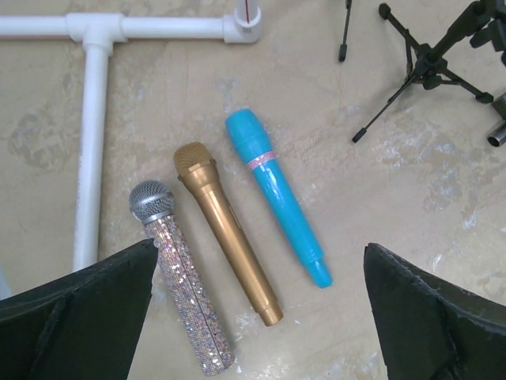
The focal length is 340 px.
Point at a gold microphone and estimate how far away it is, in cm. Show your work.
Location: (193, 158)
Edges: (183, 147), (282, 317)
Size in the image = sqrt((282 - 183)^2 + (317 - 147)^2) = 197 px
Physical size: about 22.9 cm
Distance from the camera = focal length * physical size / size in the image = 340 * 22.9 / 197 = 39.5 cm
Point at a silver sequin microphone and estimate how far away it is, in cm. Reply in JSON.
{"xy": [151, 197], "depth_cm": 37.9}
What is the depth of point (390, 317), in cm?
11.4
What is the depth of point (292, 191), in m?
0.436
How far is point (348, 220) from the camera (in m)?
0.435
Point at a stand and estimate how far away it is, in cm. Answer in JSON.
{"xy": [425, 71], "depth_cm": 39.7}
